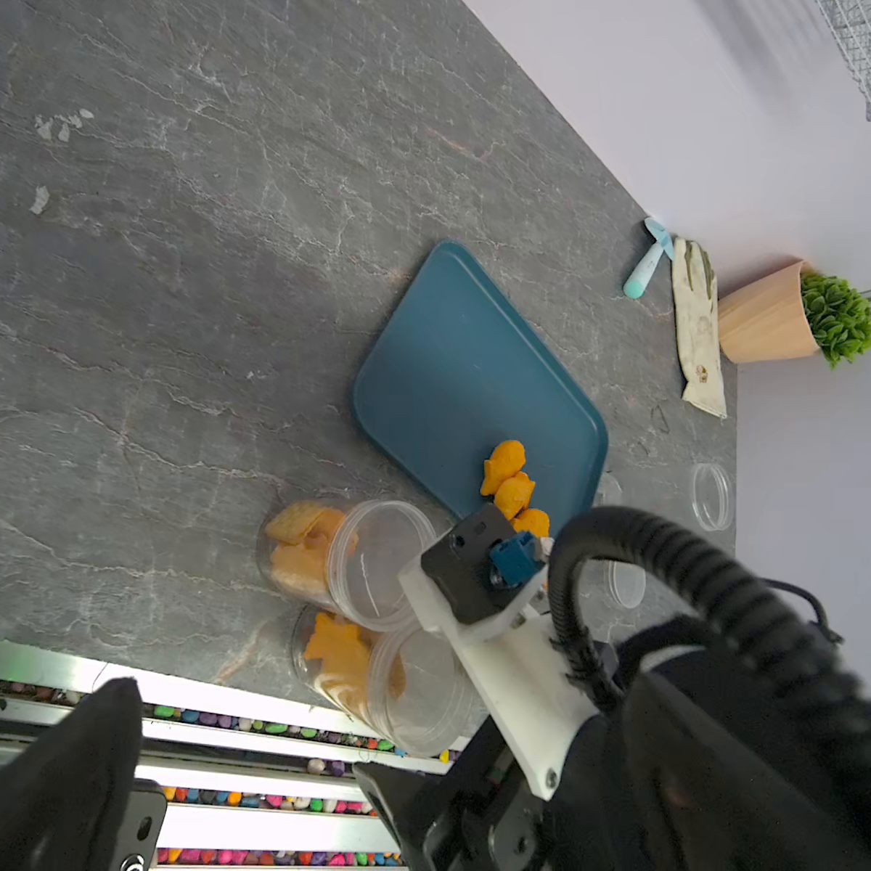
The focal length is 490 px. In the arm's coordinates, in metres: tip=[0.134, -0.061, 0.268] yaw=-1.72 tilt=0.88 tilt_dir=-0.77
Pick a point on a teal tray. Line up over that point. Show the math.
Teal tray: pixel (460, 376)
Going straight down, the gripper lands at: (134, 593)
Error right in the image ~ 0.265 m
Error up in the image ~ 0.172 m
Image right, in the arm's axes = (cos(yaw), sin(yaw)) = (cos(-1.72), sin(-1.72)) = (-0.149, -0.989)
Image up, in the arm's axes = (-sin(yaw), cos(yaw)) = (0.989, -0.149)
Move = error right * image right + error up * image up = 0.265 * (-0.149, -0.989) + 0.172 * (0.989, -0.149) = (0.131, -0.288) m
Target = tip + move = (0.134, -0.061) + (0.131, -0.288) = (0.265, -0.349) m
Distance to move = sqrt(0.131**2 + (-0.288)**2) = 0.316 m
Lined up already (within 0.02 m)? 0.316 >= 0.02, so no
